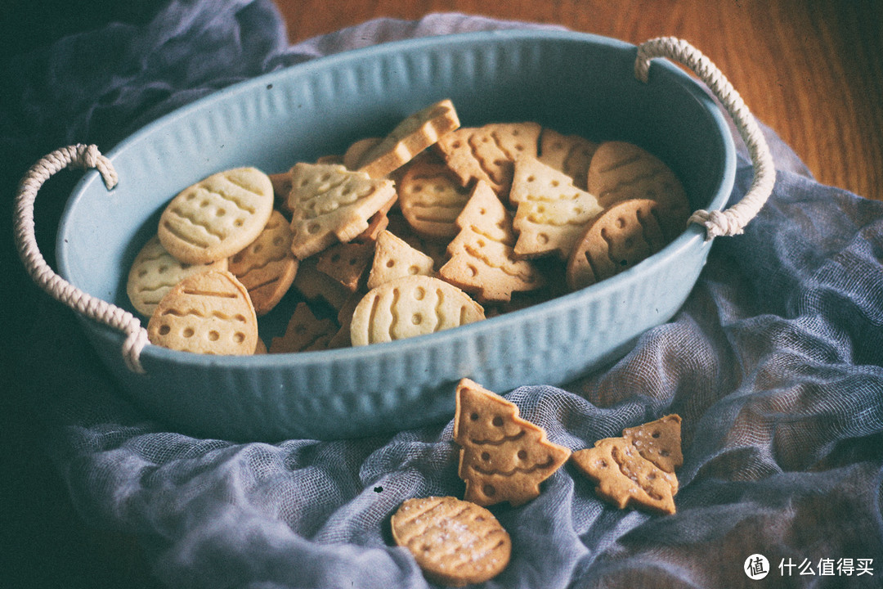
Prompt: How far into the scene is the oval cookie at pixel 411,310, counting from the camera? (Unit: mm)
Response: 425 millimetres

Prompt: I want to know how far pixel 591,415 is from the camera. (Unit: mm)
Response: 424 millimetres

Prompt: What's the distance from my viewpoint to the white rope at pixel 43,268? (Unit: mm)
Response: 408 millimetres

Prompt: What's the distance to pixel 57,52 from the camera position? (Unit: mm)
Response: 501 millimetres

Prompt: i need the depth for pixel 602,74
(Unit: mm)
Response: 504 millimetres

Prompt: Camera-to-pixel 829,63 range? (Unit: mm)
Response: 567 millimetres

Prompt: Not the pixel distance, the real one: how far is the white rope at pixel 43,268 from the oval cookie at pixel 411,310? (Unit: mm)
Response: 143 millimetres

Prompt: From pixel 602,74, how far is pixel 591,415? (Unit: mm)
Response: 173 millimetres

